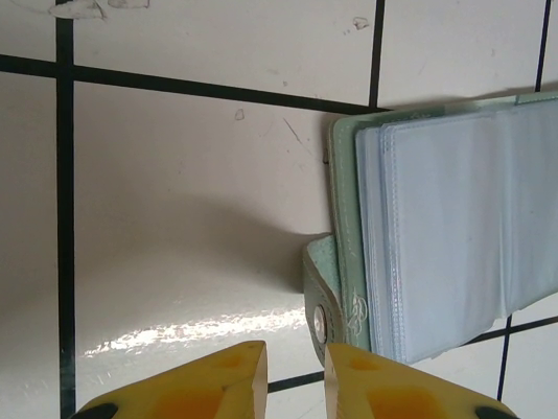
Question: What's the length of the vector from point 505,231 to point 426,44, in metres? Number only.
Answer: 0.090

Question: From where the camera sits, does point 505,231 lie nearer than point 426,44?
Answer: no

Question: What's the distance between point 509,318 and point 447,52, in metres? Number only.
Answer: 0.137

Question: From the camera, how far is point 184,349, in metres? Number only.
Answer: 0.130

Question: Estimate depth: point 211,148. In metres, please. Number only.
Answer: 0.126

Question: Does point 236,17 lie farther from the camera than point 447,52?
Answer: no

